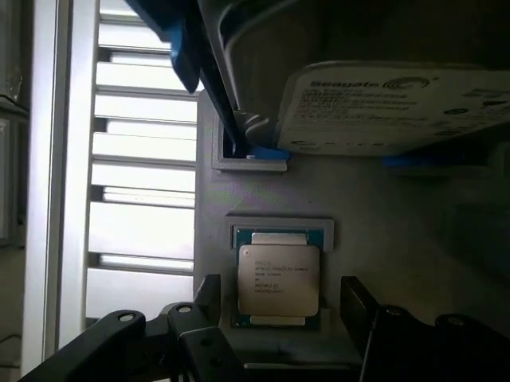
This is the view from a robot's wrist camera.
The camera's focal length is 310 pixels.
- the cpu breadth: 4 cm
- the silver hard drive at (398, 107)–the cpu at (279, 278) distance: 11 cm
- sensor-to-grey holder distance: 17 cm
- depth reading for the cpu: 16 cm
